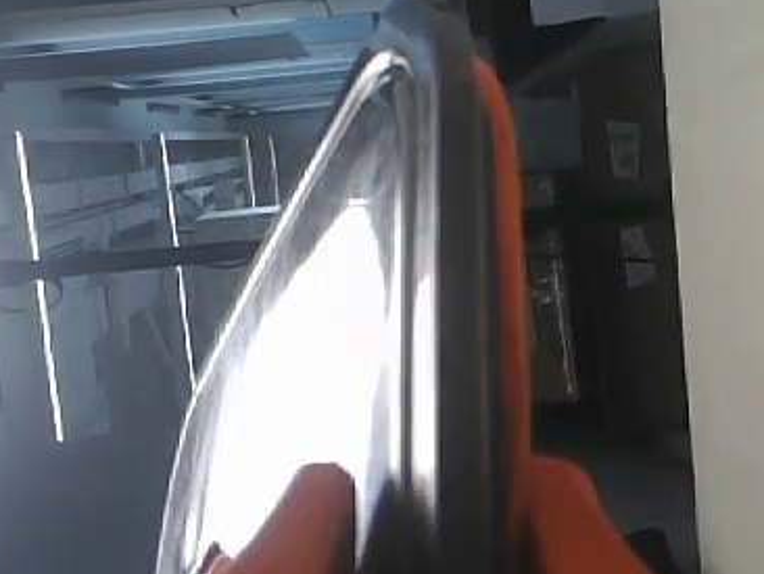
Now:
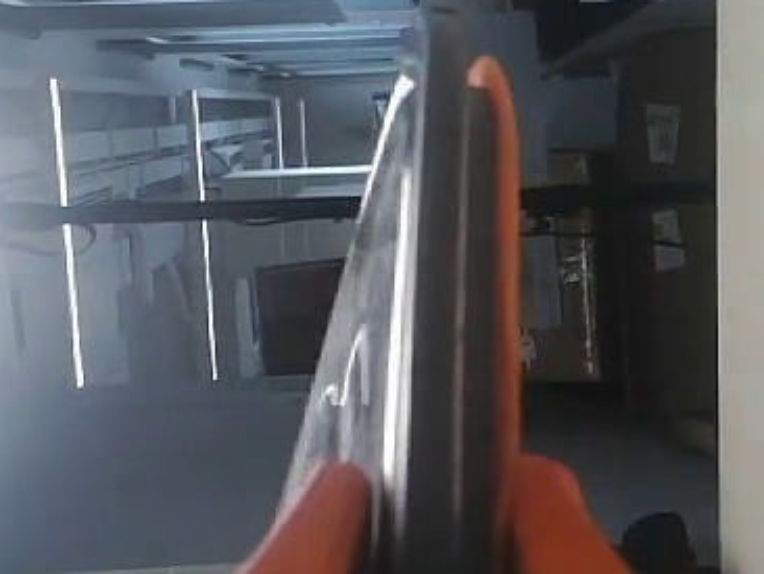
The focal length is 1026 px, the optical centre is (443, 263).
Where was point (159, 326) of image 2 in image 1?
[138, 372]
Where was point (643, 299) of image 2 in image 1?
[617, 315]
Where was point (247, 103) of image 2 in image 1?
[216, 143]
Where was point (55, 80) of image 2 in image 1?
[19, 132]
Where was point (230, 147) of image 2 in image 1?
[201, 188]
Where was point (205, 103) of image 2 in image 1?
[174, 146]
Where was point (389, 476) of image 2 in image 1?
moved
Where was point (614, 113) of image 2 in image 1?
[577, 133]
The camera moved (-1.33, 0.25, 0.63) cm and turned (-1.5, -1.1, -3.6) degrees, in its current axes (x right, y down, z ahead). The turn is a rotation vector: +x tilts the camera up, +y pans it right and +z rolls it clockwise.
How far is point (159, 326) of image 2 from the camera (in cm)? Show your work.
Match in image 1: (138, 372)
Lens distortion: small
Without the rotation = (138, 372) rotated by (1.5, 1.1, 3.6) degrees = (155, 326)
Parallax in x = 155 - 159 = -4 px, too small to triangulate
Depth by eye ~ 382.6 cm
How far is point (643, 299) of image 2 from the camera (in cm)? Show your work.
Match in image 1: (617, 315)
Lens distortion: small
Without the rotation = (617, 315) rotated by (1.5, 1.1, 3.6) degrees = (634, 300)
Parallax in x = 634 - 643 = -9 px, too small to triangulate
Depth by eye ~ 192.6 cm
